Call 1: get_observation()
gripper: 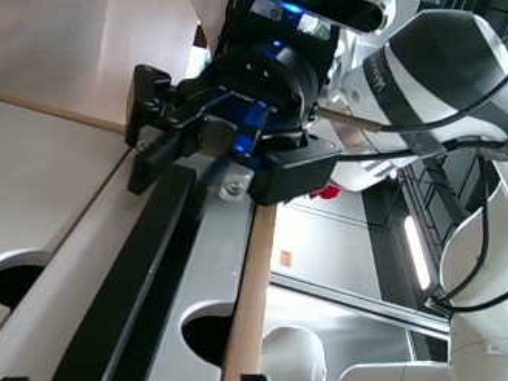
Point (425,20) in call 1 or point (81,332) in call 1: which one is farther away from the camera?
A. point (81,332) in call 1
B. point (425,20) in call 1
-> B. point (425,20) in call 1
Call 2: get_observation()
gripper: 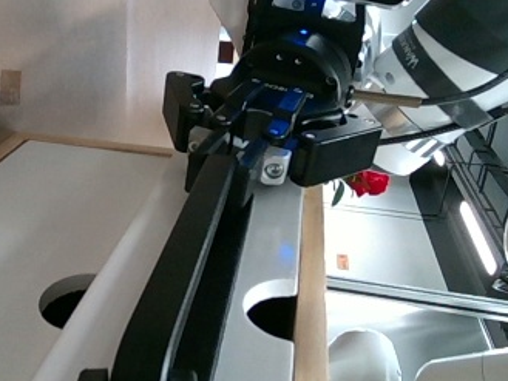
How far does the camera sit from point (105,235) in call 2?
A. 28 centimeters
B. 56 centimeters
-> A. 28 centimeters
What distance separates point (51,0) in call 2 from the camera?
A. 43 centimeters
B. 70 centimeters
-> A. 43 centimeters
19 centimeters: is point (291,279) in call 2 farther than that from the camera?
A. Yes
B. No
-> A. Yes
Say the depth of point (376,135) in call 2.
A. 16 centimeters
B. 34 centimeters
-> B. 34 centimeters
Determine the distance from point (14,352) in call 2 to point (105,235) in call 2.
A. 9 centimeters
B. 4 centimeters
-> A. 9 centimeters
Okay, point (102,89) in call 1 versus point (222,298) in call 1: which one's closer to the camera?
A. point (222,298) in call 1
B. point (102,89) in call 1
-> A. point (222,298) in call 1
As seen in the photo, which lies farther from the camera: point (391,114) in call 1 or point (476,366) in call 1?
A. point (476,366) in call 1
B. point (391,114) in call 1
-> A. point (476,366) in call 1
